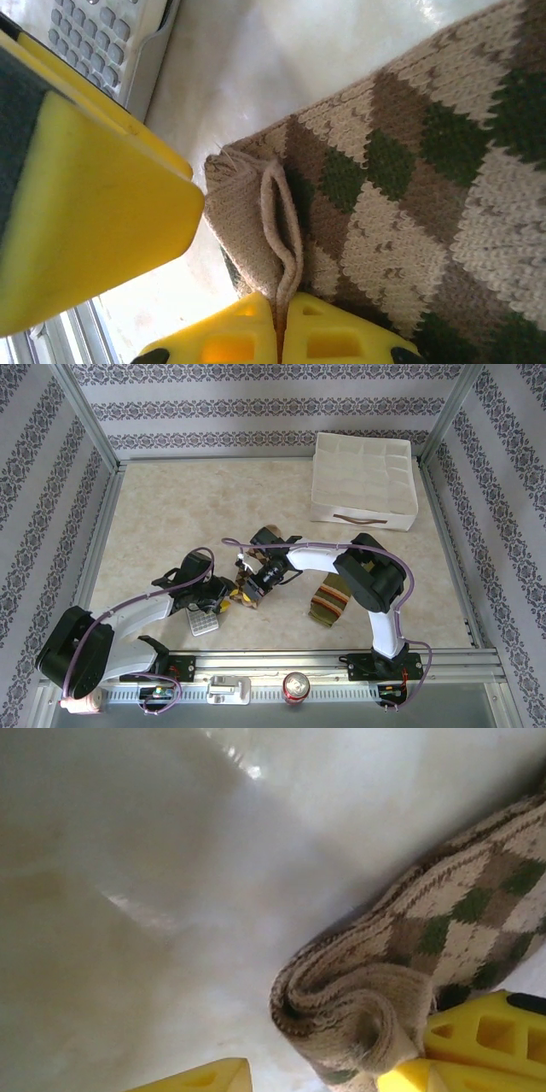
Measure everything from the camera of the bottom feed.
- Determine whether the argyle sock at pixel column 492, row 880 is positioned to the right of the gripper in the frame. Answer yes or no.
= Yes.
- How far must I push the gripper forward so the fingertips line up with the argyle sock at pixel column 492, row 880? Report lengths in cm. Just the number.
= 3.4
